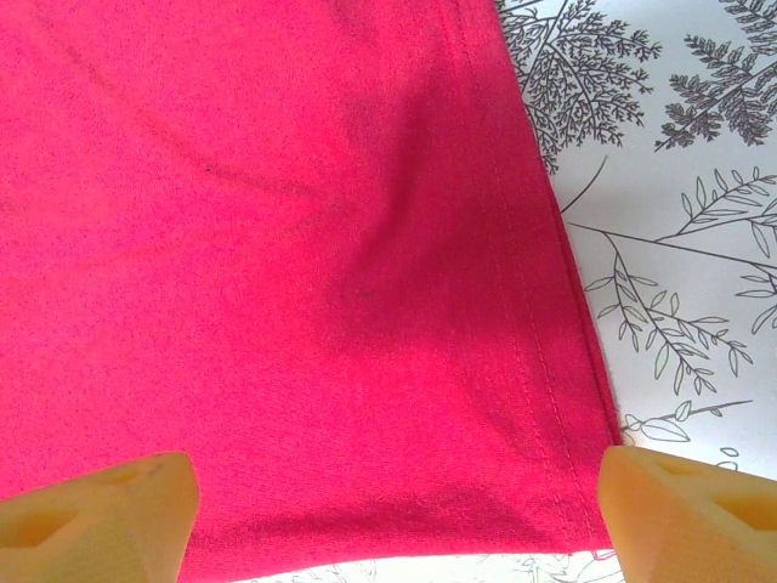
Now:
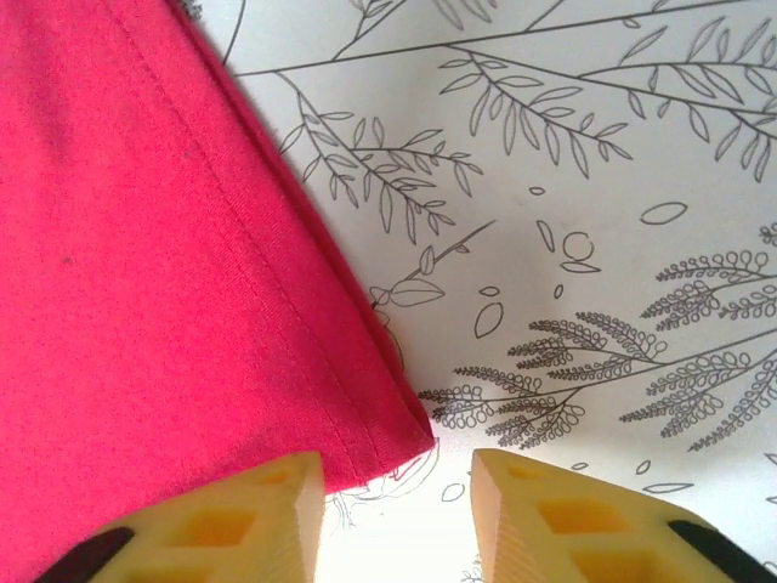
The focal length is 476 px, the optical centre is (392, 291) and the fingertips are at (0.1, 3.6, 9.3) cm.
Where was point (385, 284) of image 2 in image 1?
[640, 416]
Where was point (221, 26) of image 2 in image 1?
[569, 186]
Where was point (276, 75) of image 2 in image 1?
[602, 235]
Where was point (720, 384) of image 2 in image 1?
out of view
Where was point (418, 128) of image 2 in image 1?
[708, 312]
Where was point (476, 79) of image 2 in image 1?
[769, 295]
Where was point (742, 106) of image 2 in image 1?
out of view
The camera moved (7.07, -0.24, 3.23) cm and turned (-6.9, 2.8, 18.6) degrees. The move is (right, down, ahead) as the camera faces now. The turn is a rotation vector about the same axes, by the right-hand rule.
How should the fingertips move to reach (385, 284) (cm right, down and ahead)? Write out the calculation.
Same point in image 1: (640, 416)
Lens distortion: small
Without the rotation = (640, 416) rotated by (6.9, -2.8, -18.6) degrees = (625, 277)
Shift in x = 625 - 385 = 240 px
Pixels from centre = 625 - 392 = 233 px
Depth = (focal length * move right - pixels from centre * move ahead) / shift = (476 * 7.07 - 233 * 3.23) / 240 = (3365.32 - 752.59) / 240 = 2612.73 / 240 = 10.9 cm
Right of the camera = (x - centre x) * depth / focal length = (385 - 392) * 10.9 / 476 = -0.2 cm
Down from the camera = (y - centre y) * depth / focal length = (284 - 291) * 10.9 / 476 = -0.2 cm
From the fingertips = (right, down, depth) - fingertips = (-0.2, -0.2, 10.9) - (0.1, 3.6, 9.3) = (-0.3, -3.8, 1.6) cm
Between the fingers? no
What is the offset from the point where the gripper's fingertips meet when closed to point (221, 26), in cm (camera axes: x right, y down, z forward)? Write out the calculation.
Same point in image 1: (569, 186)
Lens distortion: small
Without the rotation = (569, 186) rotated by (6.9, -2.8, -18.6) degrees = (497, 78)
Shift in x = 497 - 221 = 276 px
Pixels from centre = 497 - 392 = 105 px
Depth = (focal length * move right - pixels from centre * move ahead) / shift = (476 * 7.07 - 105 * 3.23) / 276 = (3365.32 - 339.15) / 276 = 3026.17 / 276 = 11.0 cm
Right of the camera = (x - centre x) * depth / focal length = (221 - 392) * 11.0 / 476 = -4.0 cm
Down from the camera = (y - centre y) * depth / focal length = (26 - 291) * 11.0 / 476 = -6.1 cm
From the fingertips = (right, down, depth) - fingertips = (-4.0, -6.1, 11.0) - (0.1, 3.6, 9.3) = (-4.1, -9.7, 1.7) cm
Between the fingers? no
